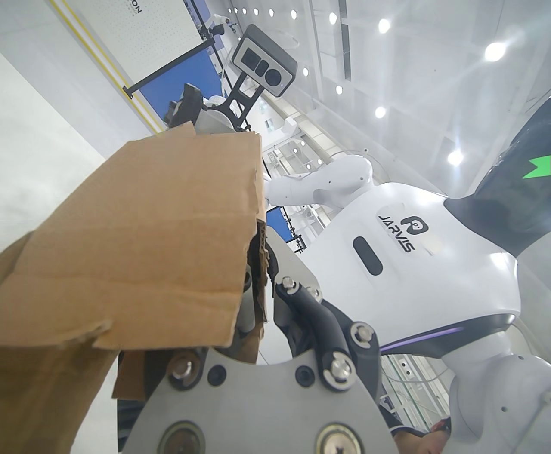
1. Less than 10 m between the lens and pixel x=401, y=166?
yes
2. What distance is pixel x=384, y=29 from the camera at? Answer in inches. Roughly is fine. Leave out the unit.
131
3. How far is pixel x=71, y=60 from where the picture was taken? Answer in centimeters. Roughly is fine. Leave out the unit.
155
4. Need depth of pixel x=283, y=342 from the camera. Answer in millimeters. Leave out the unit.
384
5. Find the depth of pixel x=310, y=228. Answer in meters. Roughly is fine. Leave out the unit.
5.12
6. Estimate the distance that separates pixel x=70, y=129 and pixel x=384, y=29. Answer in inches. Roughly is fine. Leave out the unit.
201
